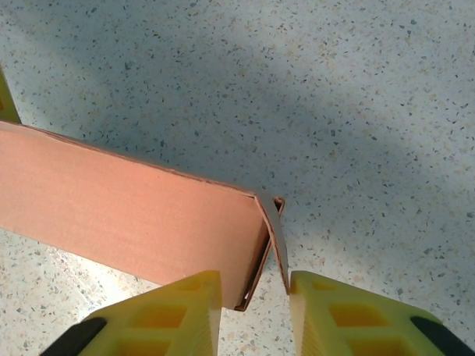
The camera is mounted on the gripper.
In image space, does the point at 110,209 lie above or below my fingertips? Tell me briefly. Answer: The point at 110,209 appears above the fingertips in the photo.
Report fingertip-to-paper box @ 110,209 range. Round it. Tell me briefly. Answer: Estimated at 8 cm.
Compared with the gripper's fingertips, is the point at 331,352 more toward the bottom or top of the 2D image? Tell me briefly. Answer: The point at 331,352 is nearer the bottom of the 2D image than the gripper's fingertips.
